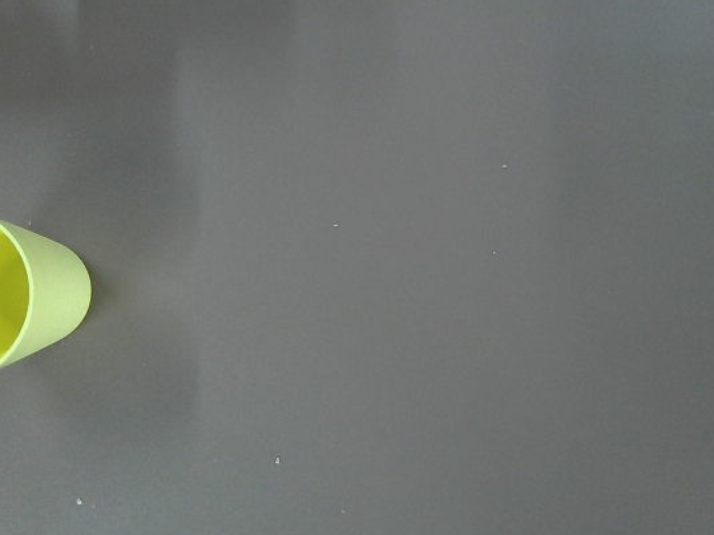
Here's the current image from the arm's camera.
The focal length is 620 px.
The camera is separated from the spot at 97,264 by 0.343 m.
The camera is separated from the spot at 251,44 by 0.345 m.
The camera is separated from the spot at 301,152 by 0.344 m.
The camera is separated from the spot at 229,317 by 0.342 m.
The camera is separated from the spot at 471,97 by 0.345 m.
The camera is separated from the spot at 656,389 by 0.341 m.
